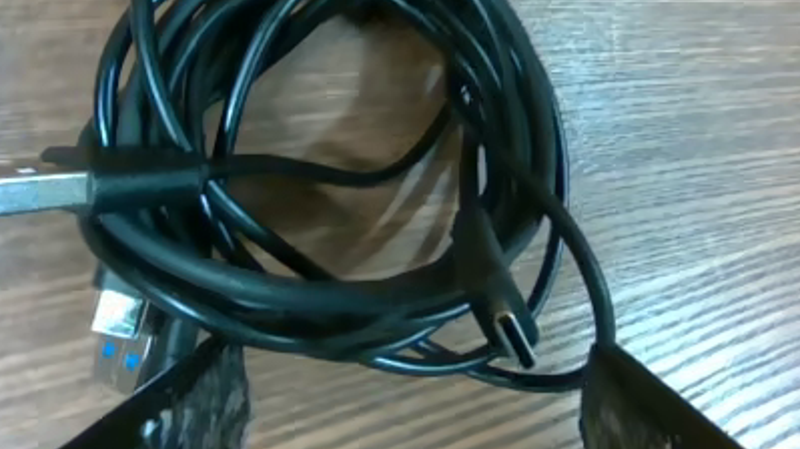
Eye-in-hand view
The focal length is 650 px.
Seen from the camera, the silver flat plug lies at a depth of 8 centimeters.
In the camera picture, the jaws need to travel toward the silver flat plug by going up.
The side-to-side move that centers the gripper on the silver flat plug is 5 centimeters left.
